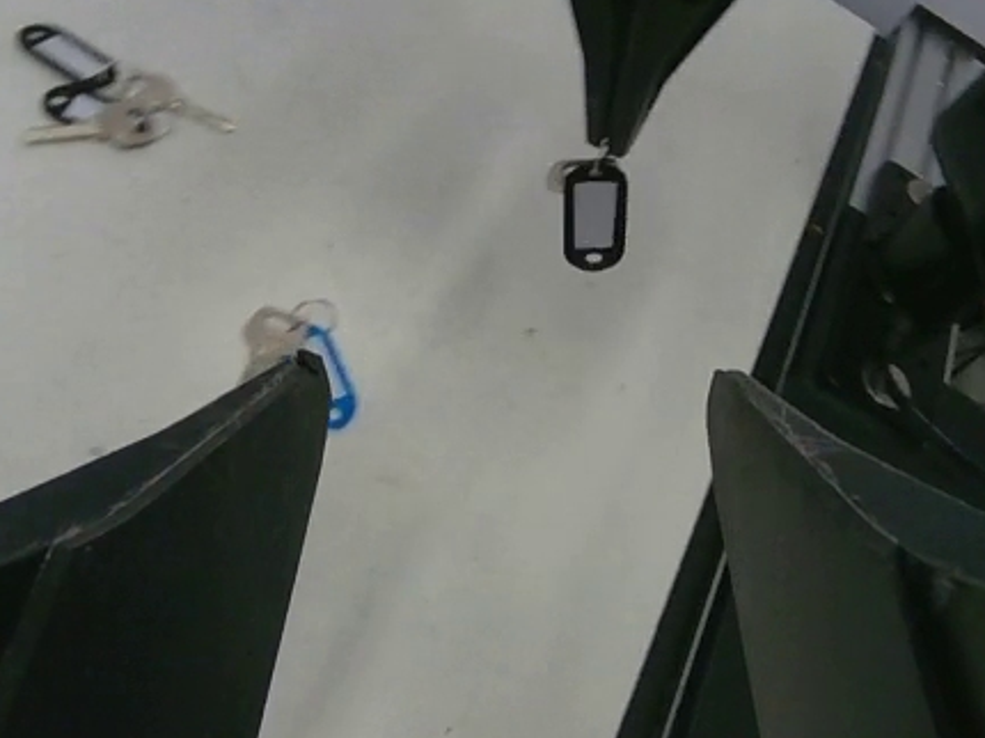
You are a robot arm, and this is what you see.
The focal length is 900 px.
> Suppose the small silver key @ <152, 90> slid a tiny bit left within the picture. Would its on-screen distance from the black tag @ <596, 186> grow?
Yes
> In the camera image, the black tag @ <596, 186> is absent from which side of the small silver key @ <152, 90>: left or right?
Left
